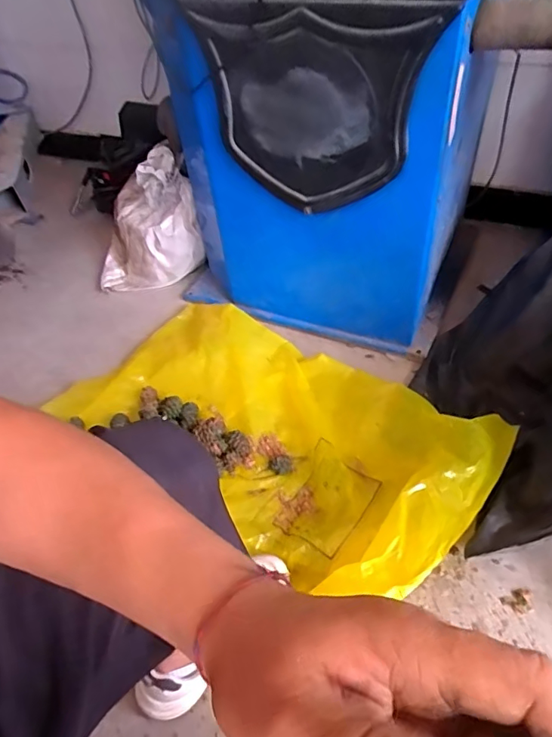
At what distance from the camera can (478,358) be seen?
3.479ft

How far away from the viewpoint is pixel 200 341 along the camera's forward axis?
46.61 inches

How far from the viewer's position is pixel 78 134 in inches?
77.72

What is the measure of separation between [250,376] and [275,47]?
598 millimetres

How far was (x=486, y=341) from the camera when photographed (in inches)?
41.61

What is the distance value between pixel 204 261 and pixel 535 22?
965 mm

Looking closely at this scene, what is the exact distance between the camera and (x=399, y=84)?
2.574ft

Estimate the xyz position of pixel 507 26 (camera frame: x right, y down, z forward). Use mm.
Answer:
(351, -516, 786)

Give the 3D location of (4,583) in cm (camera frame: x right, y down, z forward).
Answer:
(-19.3, 15.3, 34.1)

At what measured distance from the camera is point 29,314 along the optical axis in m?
1.452

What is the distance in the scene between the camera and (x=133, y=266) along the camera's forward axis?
1.424 m

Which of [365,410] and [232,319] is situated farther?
[232,319]

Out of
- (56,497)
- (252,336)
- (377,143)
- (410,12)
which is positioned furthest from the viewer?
(252,336)

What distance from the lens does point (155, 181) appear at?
1.261 metres

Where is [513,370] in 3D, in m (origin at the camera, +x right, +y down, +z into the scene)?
(0.486, 0.007, 1.013)

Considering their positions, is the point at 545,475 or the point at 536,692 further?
the point at 545,475

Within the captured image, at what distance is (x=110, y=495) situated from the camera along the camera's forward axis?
0.258 metres

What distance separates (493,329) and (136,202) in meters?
0.949

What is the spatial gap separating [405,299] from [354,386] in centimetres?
22.2

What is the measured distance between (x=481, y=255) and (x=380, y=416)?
0.744m

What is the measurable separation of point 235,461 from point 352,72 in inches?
27.36

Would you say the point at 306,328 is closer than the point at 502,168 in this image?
Yes

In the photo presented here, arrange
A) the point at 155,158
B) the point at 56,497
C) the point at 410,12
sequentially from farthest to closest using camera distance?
1. the point at 155,158
2. the point at 410,12
3. the point at 56,497
